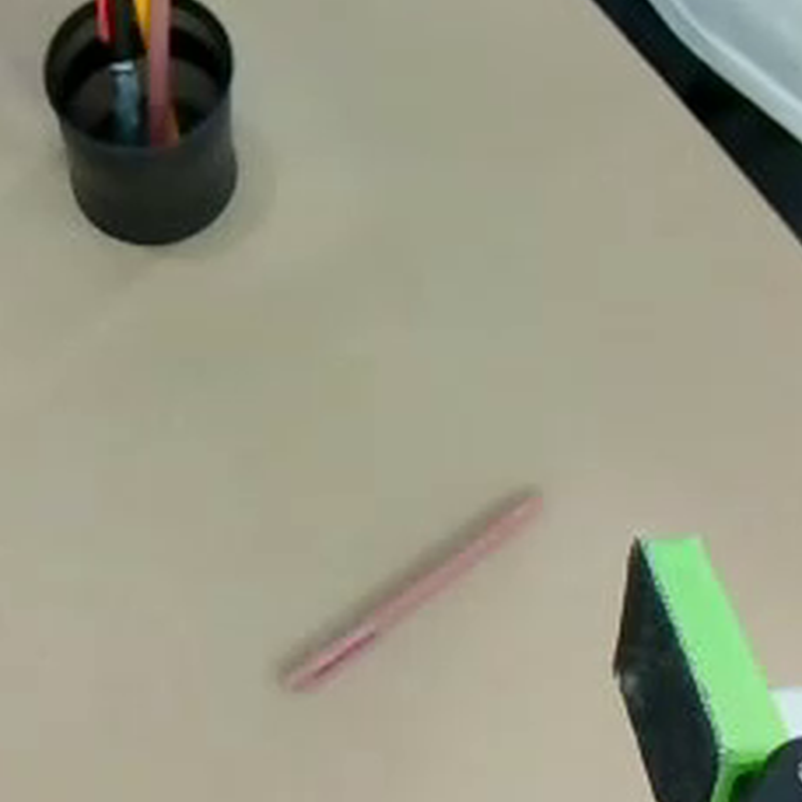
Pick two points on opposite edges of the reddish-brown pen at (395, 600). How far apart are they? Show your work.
Real size ≈ 14.0 cm
Edge pixels: (281, 685), (537, 495)
Size in pixels = √((537 − 281)² + (685 − 495)²) = 319 px
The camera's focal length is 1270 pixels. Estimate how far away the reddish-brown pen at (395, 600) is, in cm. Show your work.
Distance = focal length × real size / size in pixels = 1270 × 14.0 / 319 = 55.7 cm
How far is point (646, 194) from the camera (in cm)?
61.9
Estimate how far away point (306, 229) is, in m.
0.612
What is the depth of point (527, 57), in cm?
65.3
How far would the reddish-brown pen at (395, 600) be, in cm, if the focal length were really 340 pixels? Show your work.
Distance = focal length × real size / size in pixels = 340 × 14.0 / 319 = 14.9 cm
